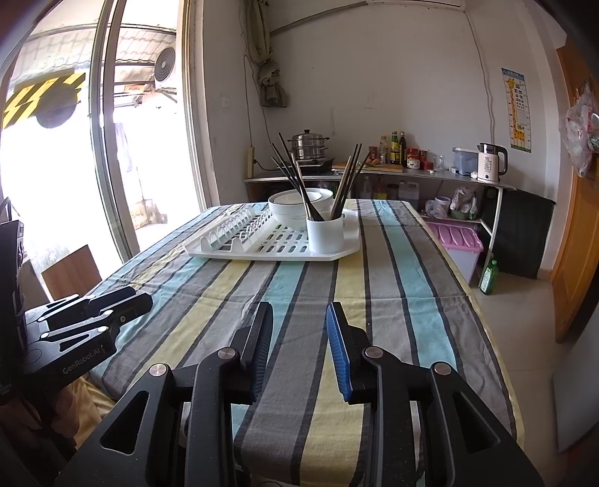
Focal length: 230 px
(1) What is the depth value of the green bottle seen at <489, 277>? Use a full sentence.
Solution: Seen from the camera, the green bottle seen at <489, 277> lies at a depth of 110.3 centimeters.
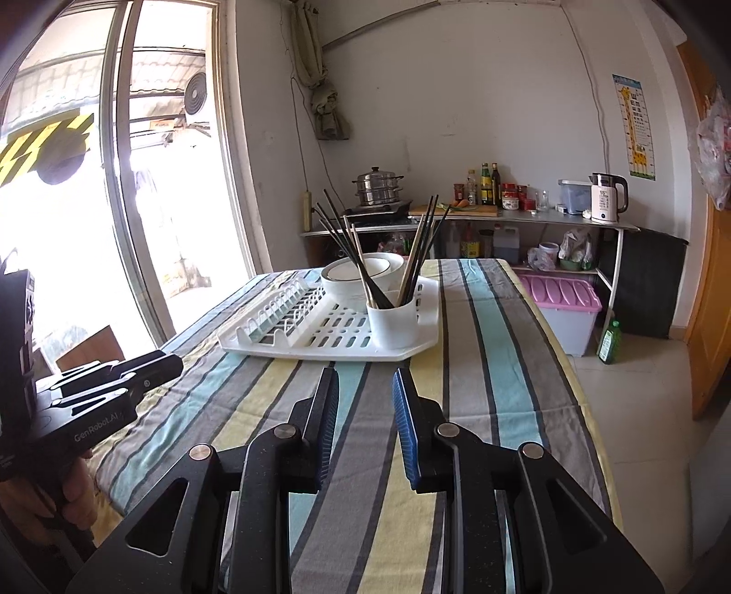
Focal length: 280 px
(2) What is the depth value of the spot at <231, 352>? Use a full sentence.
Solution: Seen from the camera, the spot at <231, 352> lies at a depth of 42.7 centimeters.
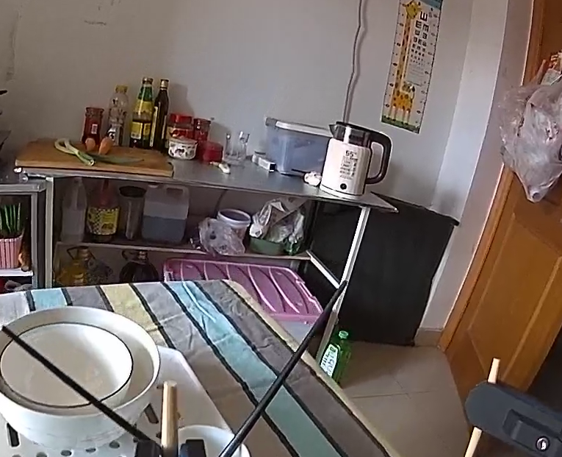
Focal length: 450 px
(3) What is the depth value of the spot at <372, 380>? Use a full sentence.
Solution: Seen from the camera, the spot at <372, 380> lies at a depth of 181.2 centimeters.
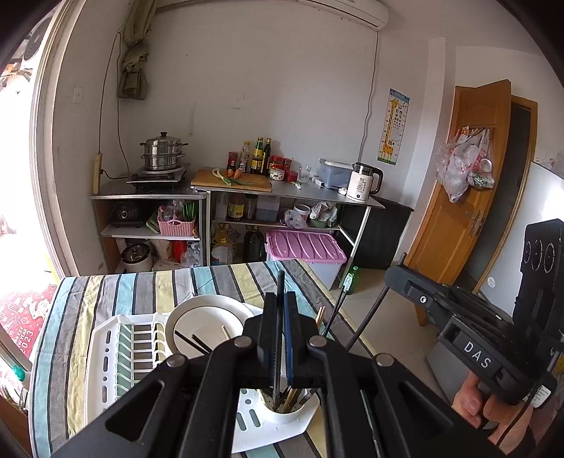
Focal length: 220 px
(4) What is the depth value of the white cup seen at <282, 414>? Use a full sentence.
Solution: Seen from the camera, the white cup seen at <282, 414> lies at a depth of 21.5 centimeters.
